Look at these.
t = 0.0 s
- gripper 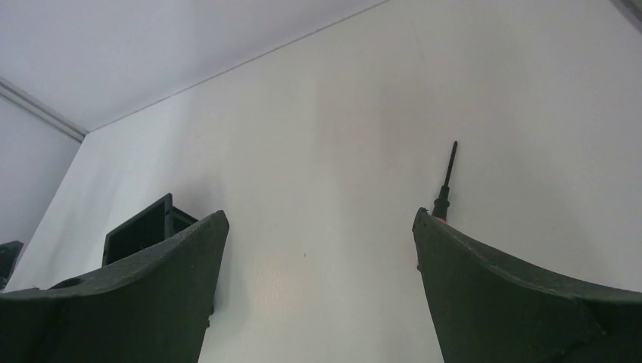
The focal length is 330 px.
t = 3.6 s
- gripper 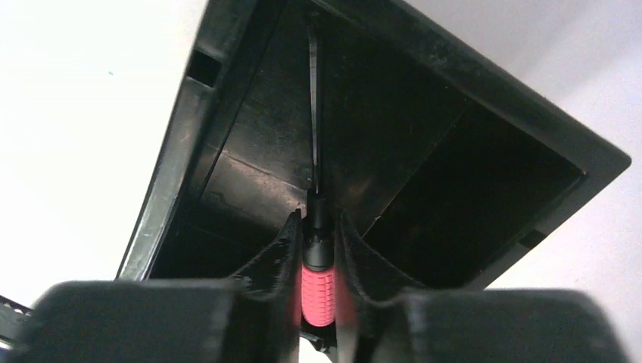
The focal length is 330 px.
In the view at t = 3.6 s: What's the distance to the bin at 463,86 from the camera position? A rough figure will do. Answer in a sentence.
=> The z-distance from the camera to the bin at 463,86 is 0.08 m.
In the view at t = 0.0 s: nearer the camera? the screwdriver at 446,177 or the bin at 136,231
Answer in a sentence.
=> Comparing how far the screwdriver at 446,177 and the bin at 136,231 are from the camera, the nearer is the screwdriver.
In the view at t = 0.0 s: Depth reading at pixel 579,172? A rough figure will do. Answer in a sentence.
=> The distance from the camera to pixel 579,172 is 0.29 m.
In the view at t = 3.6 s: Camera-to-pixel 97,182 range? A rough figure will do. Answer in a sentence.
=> Looking through the camera, pixel 97,182 is about 0.19 m away.
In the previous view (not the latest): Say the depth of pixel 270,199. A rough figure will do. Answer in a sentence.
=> The distance between the lens and pixel 270,199 is 0.44 m.
